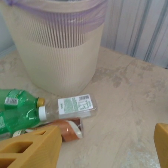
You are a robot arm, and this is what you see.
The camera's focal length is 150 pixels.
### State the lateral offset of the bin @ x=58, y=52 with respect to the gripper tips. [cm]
The side-to-side move that centers the gripper on the bin @ x=58, y=52 is 11.2 cm left.

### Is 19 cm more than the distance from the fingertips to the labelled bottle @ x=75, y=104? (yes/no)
no

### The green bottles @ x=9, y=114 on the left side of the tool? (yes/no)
yes

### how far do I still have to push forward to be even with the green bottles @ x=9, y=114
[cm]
To be level with the green bottles @ x=9, y=114, the gripper must still advance 20.6 cm.

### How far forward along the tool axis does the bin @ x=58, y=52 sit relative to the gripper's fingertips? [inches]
Counting only the direction the gripper points, the bin @ x=58, y=52 is ahead of the jaw tips by 10.2 in.

